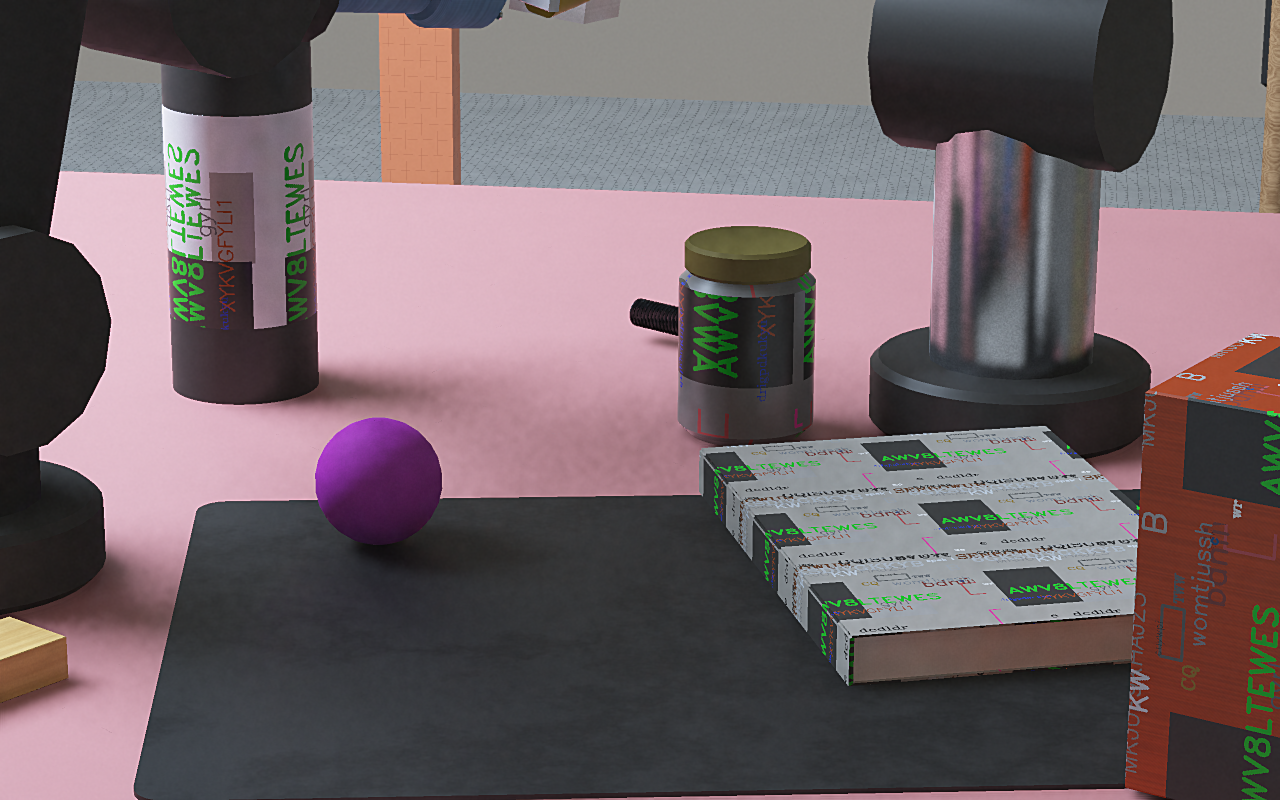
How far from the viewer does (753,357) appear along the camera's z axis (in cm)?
159.0

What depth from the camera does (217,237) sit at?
64.92 inches

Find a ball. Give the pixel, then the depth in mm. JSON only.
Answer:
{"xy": [378, 481], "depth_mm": 1431}

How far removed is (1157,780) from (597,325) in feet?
2.23

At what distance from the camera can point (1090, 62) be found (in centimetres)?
152.3

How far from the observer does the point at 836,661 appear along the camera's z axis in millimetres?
1320

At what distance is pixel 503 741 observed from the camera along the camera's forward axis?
4.099 feet

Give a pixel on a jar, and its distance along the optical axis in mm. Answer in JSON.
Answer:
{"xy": [746, 336], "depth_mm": 1587}

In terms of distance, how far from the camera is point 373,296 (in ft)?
6.16

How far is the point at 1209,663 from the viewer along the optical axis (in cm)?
117.7

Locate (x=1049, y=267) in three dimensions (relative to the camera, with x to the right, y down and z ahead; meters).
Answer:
(0.199, -0.064, 1.587)

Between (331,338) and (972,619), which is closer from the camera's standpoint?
(972,619)

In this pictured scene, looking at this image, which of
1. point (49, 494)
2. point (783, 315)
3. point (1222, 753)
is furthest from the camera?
point (783, 315)

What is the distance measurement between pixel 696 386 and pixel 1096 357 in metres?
0.20

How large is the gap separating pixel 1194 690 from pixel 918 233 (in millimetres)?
870

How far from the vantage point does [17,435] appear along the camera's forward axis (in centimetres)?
137.4

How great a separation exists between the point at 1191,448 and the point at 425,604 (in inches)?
14.76

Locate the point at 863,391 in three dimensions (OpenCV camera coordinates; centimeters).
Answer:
(11.6, -0.4, 170.2)
